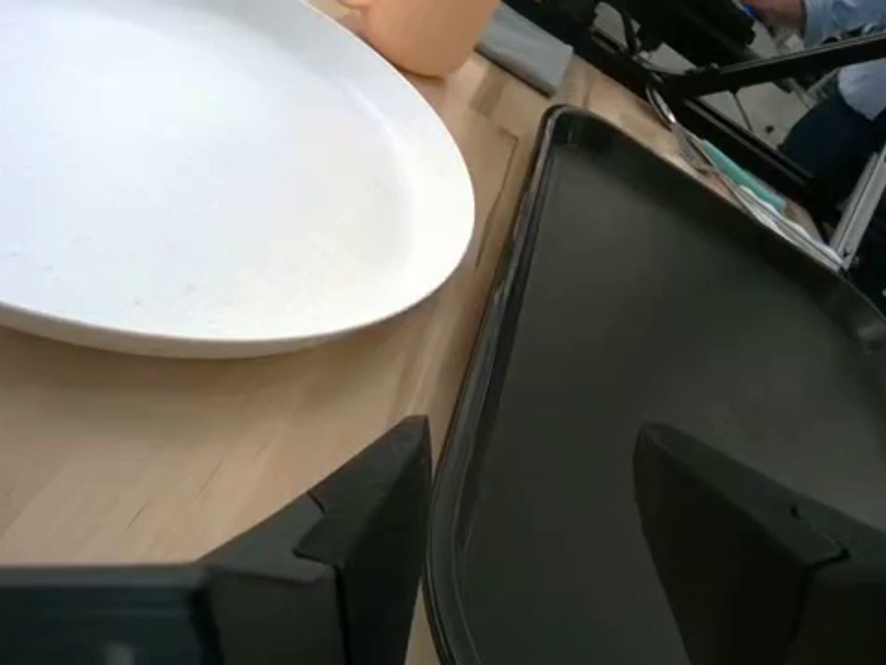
Query: Figure out if the end effector must move up or down in its own image frame to point at the white plate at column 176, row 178. Answer in JSON.
Result: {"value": "up"}
Query: How much lateral travel brings the tool tip in line with the tray at column 624, row 292, in meters? Answer in JSON. Count right as positive.
Result: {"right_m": 0.063}
Query: What is the remaining forward travel for the fingers to reach the white plate, in meters? Answer in JSON.
Result: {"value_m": 0.111}
Query: How far should the hand move laterally to line up with the white plate, in meters? Answer in JSON. Positive means right.
Result: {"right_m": -0.113}
Query: what's the forward distance to the tray at column 624, row 292 from the fingertips along the gripper's axis
I need it in meters. Answer in JSON.
Result: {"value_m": 0.199}
